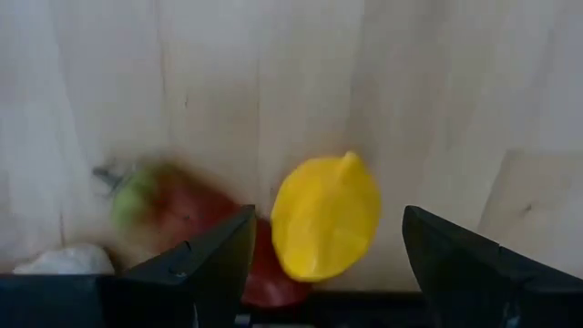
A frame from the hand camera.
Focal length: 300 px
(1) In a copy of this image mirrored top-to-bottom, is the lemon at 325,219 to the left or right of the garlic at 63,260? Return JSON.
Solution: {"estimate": "right"}
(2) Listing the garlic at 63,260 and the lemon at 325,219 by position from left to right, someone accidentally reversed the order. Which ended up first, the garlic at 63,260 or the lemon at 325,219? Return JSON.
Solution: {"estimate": "the lemon"}
